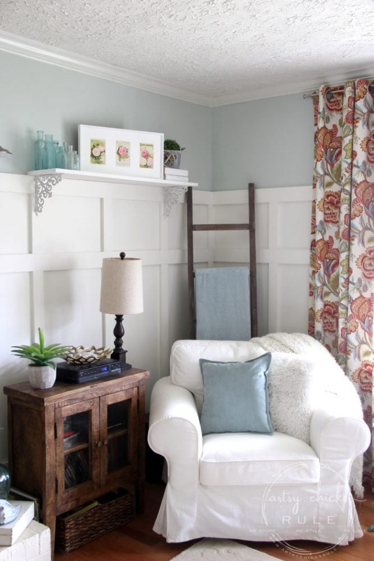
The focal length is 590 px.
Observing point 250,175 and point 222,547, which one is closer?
point 222,547

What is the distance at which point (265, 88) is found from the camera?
12.8ft

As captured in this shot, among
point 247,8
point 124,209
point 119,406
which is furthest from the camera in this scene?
point 124,209

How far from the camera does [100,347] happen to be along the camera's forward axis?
352 cm

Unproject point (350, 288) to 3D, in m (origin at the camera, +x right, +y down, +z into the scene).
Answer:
(0.97, 0.05, 3.52)

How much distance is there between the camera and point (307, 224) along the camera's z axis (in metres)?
3.82

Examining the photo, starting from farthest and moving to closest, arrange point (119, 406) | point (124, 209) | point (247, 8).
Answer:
point (124, 209) > point (119, 406) > point (247, 8)

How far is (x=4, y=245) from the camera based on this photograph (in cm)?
300

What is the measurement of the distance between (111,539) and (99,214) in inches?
69.8

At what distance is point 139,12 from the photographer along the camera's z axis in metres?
2.59

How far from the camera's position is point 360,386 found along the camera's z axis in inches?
140

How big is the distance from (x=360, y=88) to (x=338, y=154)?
395 millimetres

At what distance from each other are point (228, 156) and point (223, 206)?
0.35 meters

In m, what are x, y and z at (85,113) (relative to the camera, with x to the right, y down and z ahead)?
(-0.58, -0.96, 3.38)

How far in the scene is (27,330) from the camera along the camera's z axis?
313cm

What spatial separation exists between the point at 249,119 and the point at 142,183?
1.01 m

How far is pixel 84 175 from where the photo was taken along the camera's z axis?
10.4 feet

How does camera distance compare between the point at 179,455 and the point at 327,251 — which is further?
the point at 327,251

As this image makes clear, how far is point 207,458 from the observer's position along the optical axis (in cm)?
279

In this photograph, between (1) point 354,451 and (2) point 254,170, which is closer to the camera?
(1) point 354,451

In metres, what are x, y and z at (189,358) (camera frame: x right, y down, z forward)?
(0.01, 0.44, 3.33)

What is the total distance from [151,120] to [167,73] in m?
0.34

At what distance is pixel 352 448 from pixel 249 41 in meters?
2.06
